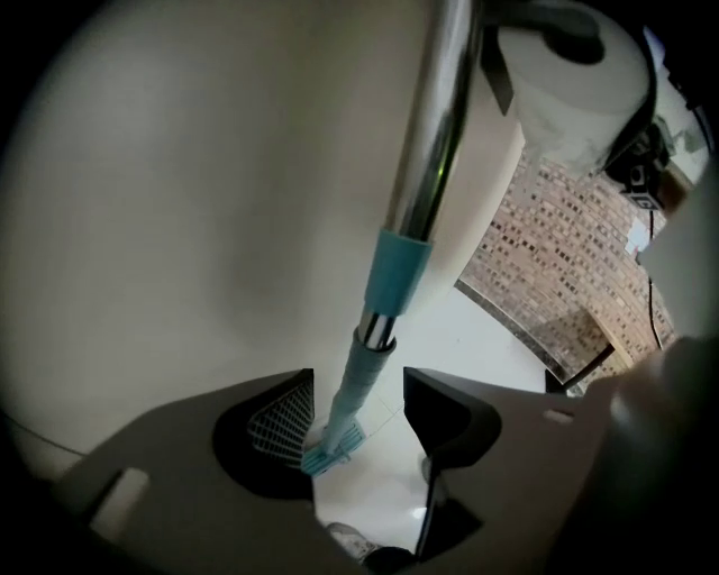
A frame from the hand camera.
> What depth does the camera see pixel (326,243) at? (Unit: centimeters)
about 12 cm
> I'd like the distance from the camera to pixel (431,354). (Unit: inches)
about 44 in
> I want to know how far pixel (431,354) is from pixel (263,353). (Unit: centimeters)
about 124 cm
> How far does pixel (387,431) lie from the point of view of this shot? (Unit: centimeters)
about 59 cm
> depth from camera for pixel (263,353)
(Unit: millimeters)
about 142 mm
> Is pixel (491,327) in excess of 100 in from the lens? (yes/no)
no
